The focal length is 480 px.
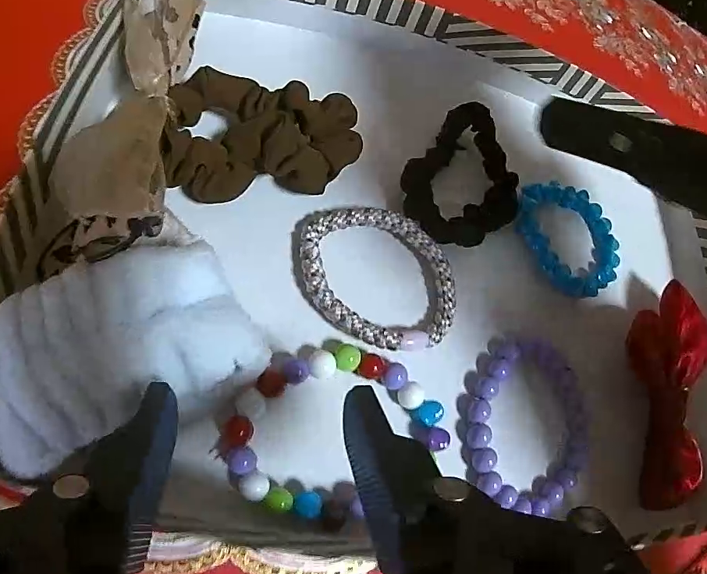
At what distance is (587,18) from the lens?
0.338 m

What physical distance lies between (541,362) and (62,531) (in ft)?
0.586

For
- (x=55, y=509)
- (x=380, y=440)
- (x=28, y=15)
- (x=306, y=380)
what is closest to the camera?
(x=55, y=509)

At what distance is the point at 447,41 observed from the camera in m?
0.218

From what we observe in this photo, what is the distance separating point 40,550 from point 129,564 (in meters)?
0.015

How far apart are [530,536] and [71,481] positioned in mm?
82

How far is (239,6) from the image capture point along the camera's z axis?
0.202 m

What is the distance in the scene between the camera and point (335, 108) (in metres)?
0.177

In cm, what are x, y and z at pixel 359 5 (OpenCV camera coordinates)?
(0.8, -13.3, 20.2)

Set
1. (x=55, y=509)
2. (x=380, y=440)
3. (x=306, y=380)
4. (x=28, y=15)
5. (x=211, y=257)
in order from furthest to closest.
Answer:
(x=28, y=15) > (x=306, y=380) > (x=211, y=257) > (x=380, y=440) > (x=55, y=509)

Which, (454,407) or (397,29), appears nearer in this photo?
(454,407)

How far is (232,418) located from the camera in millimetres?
142

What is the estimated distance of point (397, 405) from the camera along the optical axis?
6.50 inches

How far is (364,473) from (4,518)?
0.073 metres

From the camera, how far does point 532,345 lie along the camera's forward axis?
18.7 cm

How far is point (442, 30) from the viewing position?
0.696ft

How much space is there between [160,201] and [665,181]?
15.0 cm

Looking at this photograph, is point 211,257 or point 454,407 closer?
point 211,257

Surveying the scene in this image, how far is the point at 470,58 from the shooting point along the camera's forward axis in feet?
0.739

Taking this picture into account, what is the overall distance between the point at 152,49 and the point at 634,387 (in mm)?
255

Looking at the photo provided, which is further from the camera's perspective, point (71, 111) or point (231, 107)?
point (231, 107)

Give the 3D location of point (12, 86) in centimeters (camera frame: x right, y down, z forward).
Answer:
(-15.2, -9.5, 16.6)

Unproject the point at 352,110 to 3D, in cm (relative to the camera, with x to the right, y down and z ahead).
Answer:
(0.1, -6.9, 18.0)
